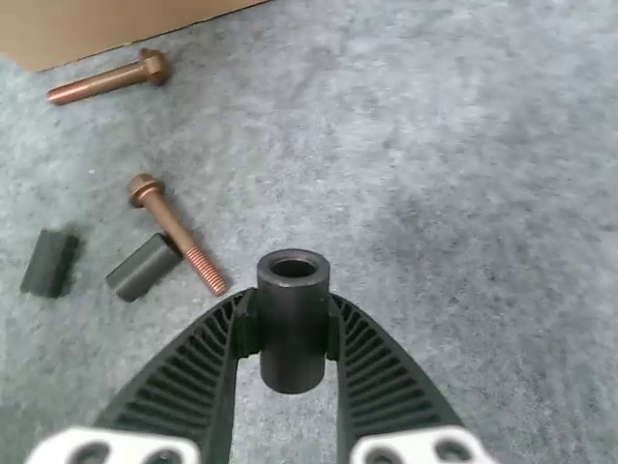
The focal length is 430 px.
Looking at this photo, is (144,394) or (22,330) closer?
(144,394)

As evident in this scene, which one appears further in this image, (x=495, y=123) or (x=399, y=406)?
(x=495, y=123)

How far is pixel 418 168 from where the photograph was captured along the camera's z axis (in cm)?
22.0

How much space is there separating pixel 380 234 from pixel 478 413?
0.090 meters

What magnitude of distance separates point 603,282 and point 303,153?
0.506 ft

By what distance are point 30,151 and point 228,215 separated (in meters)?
0.131

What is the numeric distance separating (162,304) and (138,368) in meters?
0.032

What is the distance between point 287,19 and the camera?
0.254m

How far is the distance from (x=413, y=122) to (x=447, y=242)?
0.214ft

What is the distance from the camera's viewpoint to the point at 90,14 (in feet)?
0.780

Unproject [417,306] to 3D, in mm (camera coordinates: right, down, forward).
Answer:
(46, 35, 204)

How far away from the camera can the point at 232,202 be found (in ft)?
0.756

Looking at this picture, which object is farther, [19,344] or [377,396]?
[19,344]

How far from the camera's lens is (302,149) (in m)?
0.232

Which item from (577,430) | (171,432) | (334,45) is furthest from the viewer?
(334,45)

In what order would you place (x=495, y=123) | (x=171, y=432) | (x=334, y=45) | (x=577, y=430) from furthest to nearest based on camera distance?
(x=334, y=45) → (x=495, y=123) → (x=577, y=430) → (x=171, y=432)

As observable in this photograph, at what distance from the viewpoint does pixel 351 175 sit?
22.5 cm

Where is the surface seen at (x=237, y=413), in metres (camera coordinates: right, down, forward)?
(-0.038, 0.085, 0.205)

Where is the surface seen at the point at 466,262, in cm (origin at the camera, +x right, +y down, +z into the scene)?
(7.0, 1.4, 20.6)

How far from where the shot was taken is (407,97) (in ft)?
0.756

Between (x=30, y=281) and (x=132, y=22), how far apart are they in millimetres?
152

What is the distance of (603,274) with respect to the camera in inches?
7.72

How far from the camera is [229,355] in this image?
0.335 feet
